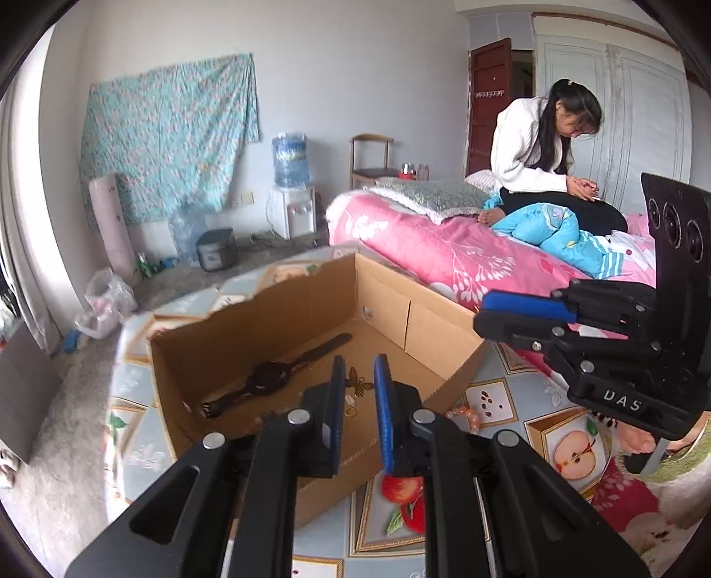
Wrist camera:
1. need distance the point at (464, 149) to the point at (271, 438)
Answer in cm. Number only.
324.6
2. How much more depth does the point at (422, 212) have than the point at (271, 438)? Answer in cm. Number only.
68.4
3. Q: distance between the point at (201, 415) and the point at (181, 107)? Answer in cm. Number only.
188.6
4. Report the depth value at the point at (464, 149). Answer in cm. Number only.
253.9
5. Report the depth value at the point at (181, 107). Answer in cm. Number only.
115.6
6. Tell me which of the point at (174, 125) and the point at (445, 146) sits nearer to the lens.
point at (174, 125)
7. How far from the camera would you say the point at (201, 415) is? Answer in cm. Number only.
27.1
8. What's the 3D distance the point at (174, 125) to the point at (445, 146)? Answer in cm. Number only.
245.7
